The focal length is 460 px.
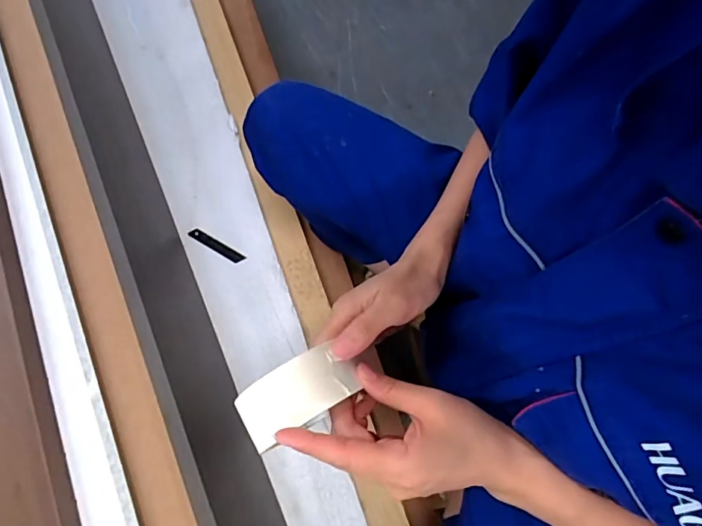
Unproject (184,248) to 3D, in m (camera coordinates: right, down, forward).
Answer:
(-0.263, -0.023, 0.726)

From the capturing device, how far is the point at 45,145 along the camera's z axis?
464 mm

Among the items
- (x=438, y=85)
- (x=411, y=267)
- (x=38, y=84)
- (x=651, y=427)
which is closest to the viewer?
(x=651, y=427)

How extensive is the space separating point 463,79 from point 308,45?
0.360 meters

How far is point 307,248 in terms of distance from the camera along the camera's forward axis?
2.440 feet

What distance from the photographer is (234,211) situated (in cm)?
73.2

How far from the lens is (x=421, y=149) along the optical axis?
548 mm

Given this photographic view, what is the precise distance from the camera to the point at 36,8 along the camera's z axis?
532mm

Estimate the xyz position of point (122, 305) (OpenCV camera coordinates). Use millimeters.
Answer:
(-205, 38, 411)

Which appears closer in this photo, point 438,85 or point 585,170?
point 585,170

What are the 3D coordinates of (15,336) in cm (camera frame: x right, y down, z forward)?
(-47.7, 10.4, 65.1)

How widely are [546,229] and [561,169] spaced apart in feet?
0.133

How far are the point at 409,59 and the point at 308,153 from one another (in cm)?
61.7

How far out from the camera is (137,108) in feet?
2.474

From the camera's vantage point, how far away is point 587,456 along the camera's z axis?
27.4 centimetres

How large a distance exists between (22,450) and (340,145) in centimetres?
57.8

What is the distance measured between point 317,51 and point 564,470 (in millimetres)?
970

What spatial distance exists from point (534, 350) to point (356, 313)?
12.2cm

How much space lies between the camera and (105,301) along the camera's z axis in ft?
1.351

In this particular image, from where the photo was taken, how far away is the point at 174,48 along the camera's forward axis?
0.822 metres

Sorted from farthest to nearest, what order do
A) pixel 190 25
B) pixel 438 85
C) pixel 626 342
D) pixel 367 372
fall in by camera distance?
pixel 438 85 → pixel 190 25 → pixel 367 372 → pixel 626 342

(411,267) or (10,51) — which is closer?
(411,267)

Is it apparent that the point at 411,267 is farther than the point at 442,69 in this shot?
No
